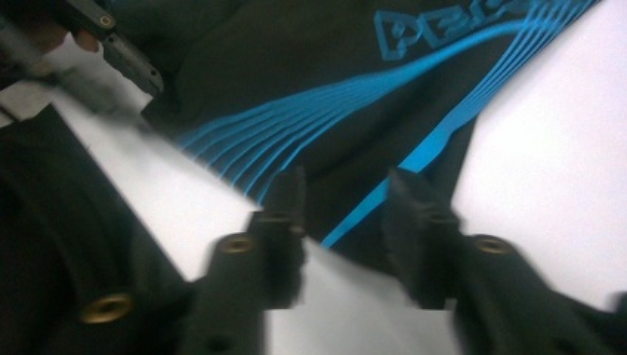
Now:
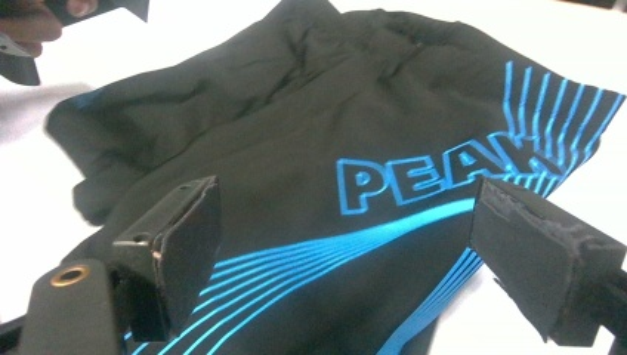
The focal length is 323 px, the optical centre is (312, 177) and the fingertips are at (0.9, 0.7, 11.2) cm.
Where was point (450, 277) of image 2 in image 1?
[487, 80]
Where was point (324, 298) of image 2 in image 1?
[379, 112]
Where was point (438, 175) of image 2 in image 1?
[468, 18]
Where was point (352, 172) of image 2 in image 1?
[389, 28]
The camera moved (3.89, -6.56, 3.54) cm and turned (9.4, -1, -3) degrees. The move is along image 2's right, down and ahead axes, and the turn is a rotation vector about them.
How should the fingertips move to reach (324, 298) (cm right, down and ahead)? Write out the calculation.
Match in image 1: (379, 112)
Lens distortion: small
Corrected for the turn = (379, 112) rotated by (-9.4, 1, 3) degrees = (386, 169)
Disparity in y = 169 − 298 = -129 px
Pixels from centre = 169 − 177 = -8 px
Depth = (focal length × move down − pixels from centre × move ahead) ÷ disparity = (323 × (-6.56) − (-8) × 3.54) ÷ (-129) = (-2118.88 − (-28.32)) ÷ (-129) = -2090.56 ÷ (-129) = 16.2 cm
Right of the camera = (x − centre x) × depth ÷ focal length = (324 − 312) × 16.2 ÷ 323 = 0.6 cm
Down from the camera = (y − centre y) × depth ÷ focal length = (298 − 177) × 16.2 ÷ 323 = 6.1 cm
Offset = (right, down, depth) − fingertips = (0.6, 6.1, 16.2) − (0.9, 0.7, 11.2) = (-0.3, 5.4, 5.0) cm
Would closing now pinch that exact spot? no
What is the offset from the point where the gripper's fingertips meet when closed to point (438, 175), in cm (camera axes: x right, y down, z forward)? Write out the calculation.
Match in image 1: (468, 18)
Lens distortion: small
Corrected for the turn = (468, 18) rotated by (-9.4, 1, 3) degrees = (472, 86)
Disparity in y = 86 − 175 = -89 px
Pixels from centre = 86 − 177 = -91 px
Depth = (focal length × move down − pixels from centre × move ahead) ÷ disparity = (323 × (-6.56) − (-91) × 3.54) ÷ (-89) = (-2118.88 − (-322.14)) ÷ (-89) = -1796.74 ÷ (-89) = 20.2 cm
Right of the camera = (x − centre x) × depth ÷ focal length = (438 − 312) × 20.2 ÷ 323 = 7.9 cm
Down from the camera = (y − centre y) × depth ÷ focal length = (175 − 177) × 20.2 ÷ 323 = -0.1 cm
Offset = (right, down, depth) − fingertips = (7.9, -0.1, 20.2) − (0.9, 0.7, 11.2) = (7.0, -0.8, 9.0) cm
Would closing now pinch that exact spot? no
